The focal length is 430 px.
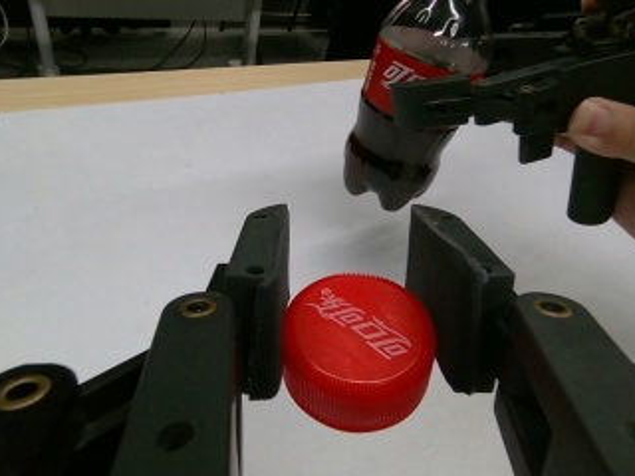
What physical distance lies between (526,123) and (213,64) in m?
1.891

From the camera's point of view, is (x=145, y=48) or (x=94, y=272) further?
(x=145, y=48)

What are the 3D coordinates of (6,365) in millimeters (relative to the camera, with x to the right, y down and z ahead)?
(-153, 63, 211)

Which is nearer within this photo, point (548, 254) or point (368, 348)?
point (368, 348)

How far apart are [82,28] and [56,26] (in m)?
0.097

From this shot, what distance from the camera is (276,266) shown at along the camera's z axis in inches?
3.19

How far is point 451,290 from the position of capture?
0.279 ft

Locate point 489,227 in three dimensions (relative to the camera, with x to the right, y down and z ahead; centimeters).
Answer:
(15.4, -1.0, 38.5)

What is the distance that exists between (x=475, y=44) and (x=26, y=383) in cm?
22.5

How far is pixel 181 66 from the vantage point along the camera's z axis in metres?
1.795

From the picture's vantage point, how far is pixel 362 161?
0.266 metres

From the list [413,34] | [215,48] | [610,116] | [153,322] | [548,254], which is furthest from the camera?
[215,48]

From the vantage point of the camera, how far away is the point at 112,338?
0.234m

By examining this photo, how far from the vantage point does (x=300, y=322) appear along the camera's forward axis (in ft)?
0.278

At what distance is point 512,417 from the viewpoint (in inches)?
2.79

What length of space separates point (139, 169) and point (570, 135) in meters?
0.292

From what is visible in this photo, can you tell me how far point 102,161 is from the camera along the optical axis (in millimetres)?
336
